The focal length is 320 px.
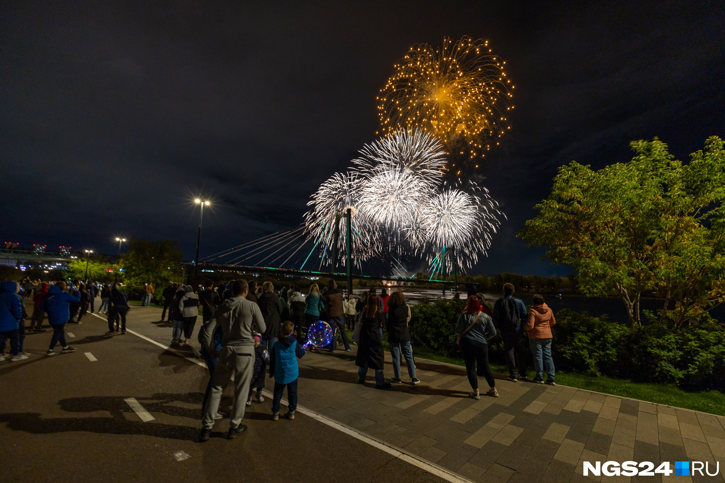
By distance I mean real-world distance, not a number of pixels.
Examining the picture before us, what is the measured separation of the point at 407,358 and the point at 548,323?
3125 mm

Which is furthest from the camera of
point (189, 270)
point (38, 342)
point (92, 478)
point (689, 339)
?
point (189, 270)

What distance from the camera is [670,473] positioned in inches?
144

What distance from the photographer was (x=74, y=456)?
3.64 meters

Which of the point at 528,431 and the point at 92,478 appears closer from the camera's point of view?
the point at 92,478

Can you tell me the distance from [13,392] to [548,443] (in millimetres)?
8707

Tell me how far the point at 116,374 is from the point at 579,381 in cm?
986

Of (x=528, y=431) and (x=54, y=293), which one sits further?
(x=54, y=293)

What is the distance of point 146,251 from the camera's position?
3072 centimetres

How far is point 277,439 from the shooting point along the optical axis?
165 inches

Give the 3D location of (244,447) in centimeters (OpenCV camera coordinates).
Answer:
(-146, 255, 397)

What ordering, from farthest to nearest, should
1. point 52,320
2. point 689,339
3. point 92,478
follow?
point 52,320 > point 689,339 > point 92,478

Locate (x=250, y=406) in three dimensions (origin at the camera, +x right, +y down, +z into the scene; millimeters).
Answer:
(-1867, 2764, 5363)

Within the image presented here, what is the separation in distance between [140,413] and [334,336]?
5.66 meters

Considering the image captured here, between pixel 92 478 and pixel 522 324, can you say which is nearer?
pixel 92 478

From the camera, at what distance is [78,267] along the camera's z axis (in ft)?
183

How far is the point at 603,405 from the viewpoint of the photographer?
5578 millimetres

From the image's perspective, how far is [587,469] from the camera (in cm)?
370

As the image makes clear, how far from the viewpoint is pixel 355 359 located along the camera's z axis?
24.8 feet

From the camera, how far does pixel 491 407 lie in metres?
5.45

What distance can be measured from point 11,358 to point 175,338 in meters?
3.56

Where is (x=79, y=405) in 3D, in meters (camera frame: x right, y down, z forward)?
(-4.49, 2.60, 5.09)

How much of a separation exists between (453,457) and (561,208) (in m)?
9.60
